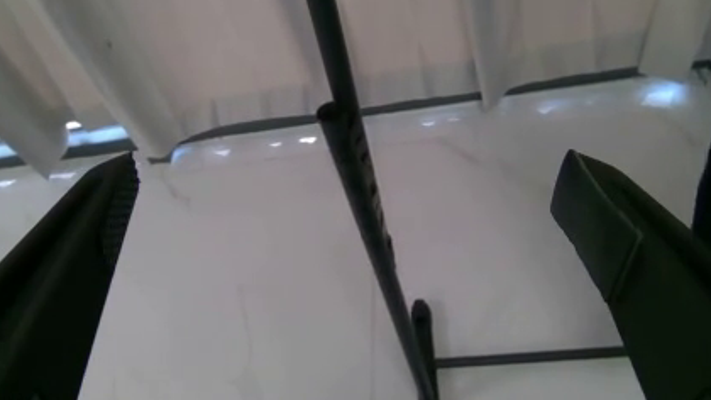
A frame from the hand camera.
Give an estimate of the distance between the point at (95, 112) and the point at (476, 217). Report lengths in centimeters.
~112.5 cm
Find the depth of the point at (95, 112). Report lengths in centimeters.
~157.1 cm
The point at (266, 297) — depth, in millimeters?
~1264 mm
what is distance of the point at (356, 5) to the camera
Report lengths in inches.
~52.1 in
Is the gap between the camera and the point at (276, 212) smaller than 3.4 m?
yes
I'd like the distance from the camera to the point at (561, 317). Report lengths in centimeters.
~111.0 cm
